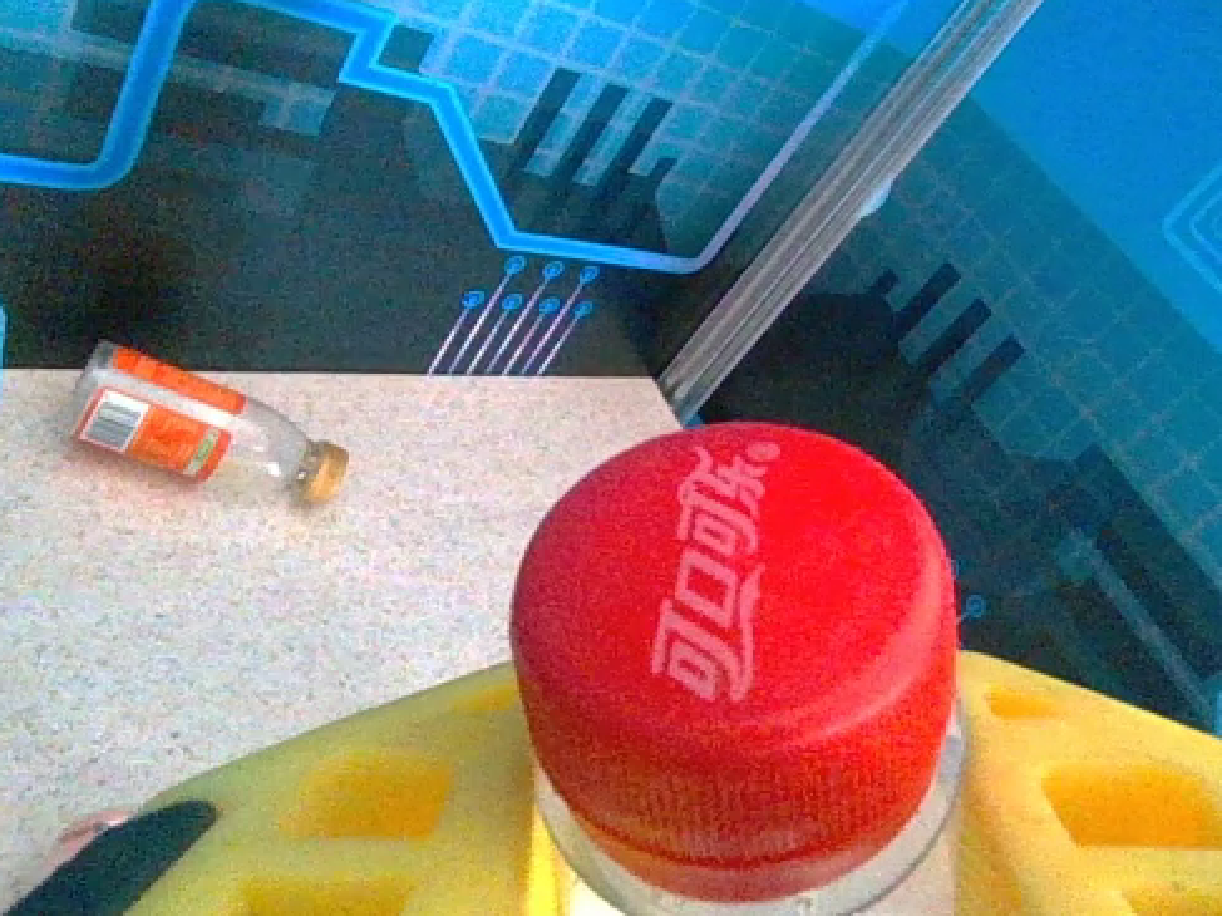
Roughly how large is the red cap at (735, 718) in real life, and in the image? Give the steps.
True size: about 3.4 cm
Edge pixels: (735, 425), (735, 899)
Size in the image = 899 - 425 = 474 px
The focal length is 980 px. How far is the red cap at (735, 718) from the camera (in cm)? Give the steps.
Depth = focal length * true size / size in the image = 980 * 3.4 / 474 = 7.0 cm
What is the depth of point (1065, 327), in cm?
75.5
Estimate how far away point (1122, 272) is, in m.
0.727
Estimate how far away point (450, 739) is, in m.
0.072
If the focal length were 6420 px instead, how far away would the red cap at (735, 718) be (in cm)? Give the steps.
Depth = focal length * true size / size in the image = 6420 * 3.4 / 474 = 46.1 cm
